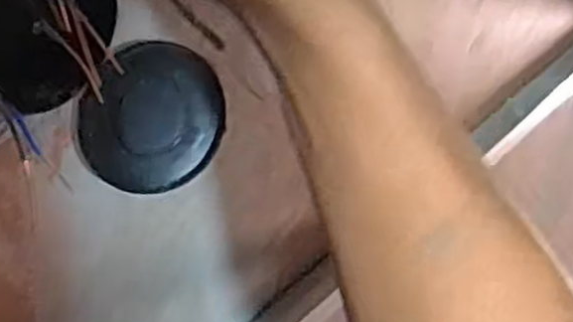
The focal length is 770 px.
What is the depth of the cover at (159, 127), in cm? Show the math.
Edge pixels: (150, 40), (150, 195)
Actual size ≈ 8.5 cm
Apparent size = 195 - 40 = 155 px
Depth = focal length × actual size / apparent size = 770 × 8.5 / 155 = 42.2 cm
